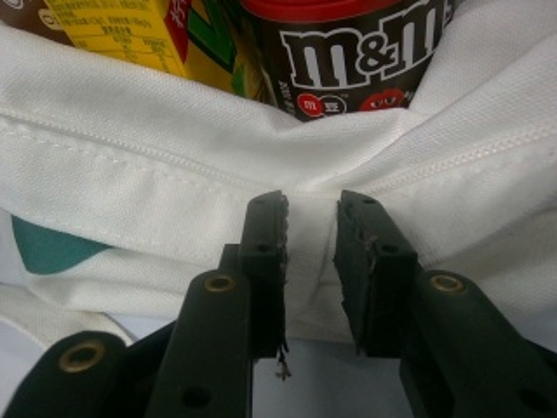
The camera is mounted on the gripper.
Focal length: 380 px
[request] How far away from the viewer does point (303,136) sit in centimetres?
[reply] 12
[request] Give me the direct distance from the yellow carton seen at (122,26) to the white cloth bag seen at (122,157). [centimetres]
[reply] 4
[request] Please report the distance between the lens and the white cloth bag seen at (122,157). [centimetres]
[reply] 11
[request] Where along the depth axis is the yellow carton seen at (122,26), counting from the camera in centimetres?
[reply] 11
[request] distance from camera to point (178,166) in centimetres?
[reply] 12
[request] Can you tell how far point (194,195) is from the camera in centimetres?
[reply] 12
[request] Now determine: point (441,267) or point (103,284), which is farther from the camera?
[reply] point (103,284)
